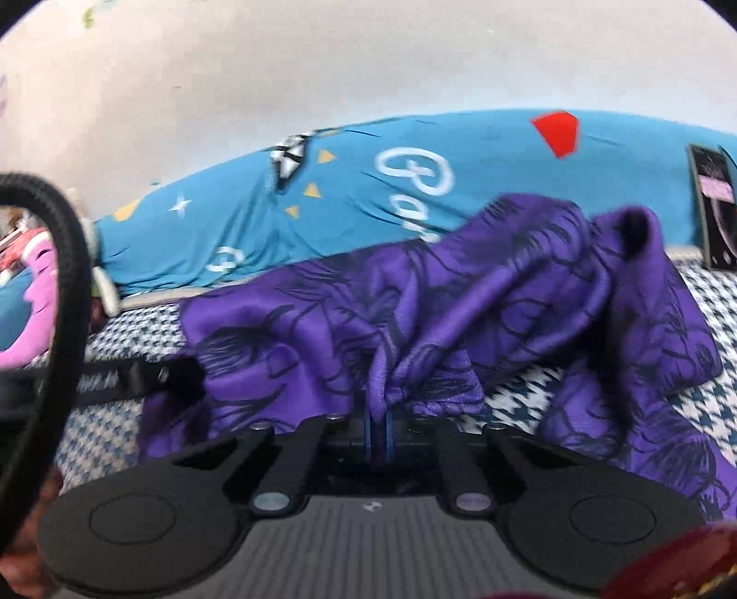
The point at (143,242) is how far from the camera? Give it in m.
0.495 meters

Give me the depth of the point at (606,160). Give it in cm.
29.0 centimeters

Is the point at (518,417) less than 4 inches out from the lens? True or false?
False

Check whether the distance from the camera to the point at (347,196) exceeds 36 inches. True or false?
False

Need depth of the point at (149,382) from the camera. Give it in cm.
11.4 centimeters

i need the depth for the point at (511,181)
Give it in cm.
33.3 centimeters

